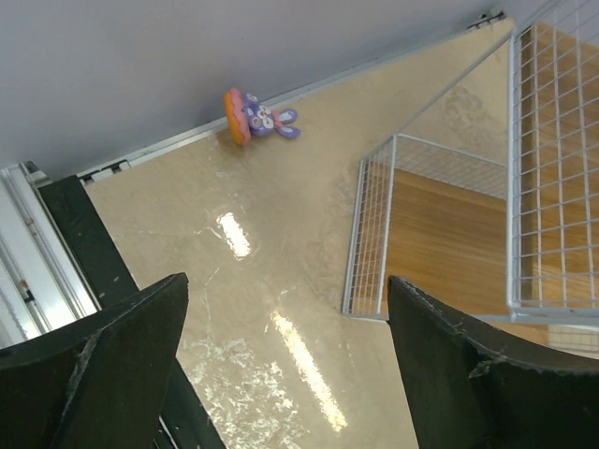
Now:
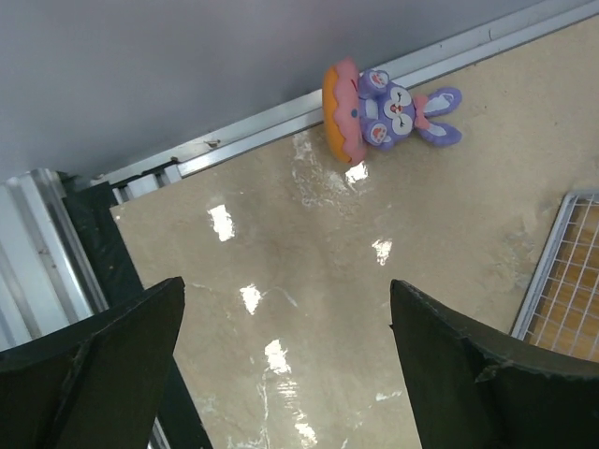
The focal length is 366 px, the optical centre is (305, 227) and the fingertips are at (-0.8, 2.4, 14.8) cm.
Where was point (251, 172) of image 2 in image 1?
[182, 158]
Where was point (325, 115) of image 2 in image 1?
[227, 112]
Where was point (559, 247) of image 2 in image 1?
[363, 186]
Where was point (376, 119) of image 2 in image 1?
[254, 115]
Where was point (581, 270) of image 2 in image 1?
[376, 196]
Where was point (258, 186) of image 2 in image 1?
[188, 166]
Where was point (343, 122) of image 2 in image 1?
[238, 114]
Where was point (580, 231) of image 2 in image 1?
[370, 175]
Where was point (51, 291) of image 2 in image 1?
[37, 251]
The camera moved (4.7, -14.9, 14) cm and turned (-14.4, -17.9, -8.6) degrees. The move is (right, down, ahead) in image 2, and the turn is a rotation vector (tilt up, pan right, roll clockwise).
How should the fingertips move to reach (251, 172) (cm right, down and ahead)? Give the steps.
In image 1: (182, 158)
Lens distortion: small
Without the rotation = (182, 158) rotated by (14.4, 17.9, 8.6) degrees = (315, 52)
Disparity in y = 52 - 172 = -120 px
Pixels from centre = 52 - 227 = -175 px
Depth = (focal length × move down - pixels from centre × move ahead) / disparity = (366 × (-14.9) - (-175) × 14) / (-120) = (-5453.4 - (-2450)) / (-120) = -3003.4 / (-120) = 25.0 cm
Right of the camera = (x - centre x) × depth / focal length = (251 - 305) × 25.0 / 366 = -3.7 cm
Down from the camera = (y - centre y) × depth / focal length = (172 - 227) × 25.0 / 366 = -3.8 cm
Offset = (right, down, depth) - fingertips = (-3.7, -3.8, 25.0) - (-0.8, 2.4, 14.8) = (-2.9, -6.2, 10.2) cm
Between the fingers? no
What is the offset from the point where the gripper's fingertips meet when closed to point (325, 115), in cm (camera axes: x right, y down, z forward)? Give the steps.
In image 1: (227, 112)
Lens distortion: small
Without the rotation = (227, 112) rotated by (14.4, 17.9, 8.6) degrees = (368, -2)
Disparity in y = -2 - 115 = -117 px
Pixels from centre = -2 - 227 = -229 px
Depth = (focal length × move down - pixels from centre × move ahead) / disparity = (366 × (-14.9) - (-229) × 14) / (-117) = (-5453.4 - (-3206)) / (-117) = -2247.4 / (-117) = 19.2 cm
Right of the camera = (x - centre x) × depth / focal length = (325 - 305) × 19.2 / 366 = 1.0 cm
Down from the camera = (y - centre y) × depth / focal length = (115 - 227) × 19.2 / 366 = -5.9 cm
Offset = (right, down, depth) - fingertips = (1.0, -5.9, 19.2) - (-0.8, 2.4, 14.8) = (1.8, -8.3, 4.4) cm
Between the fingers? no
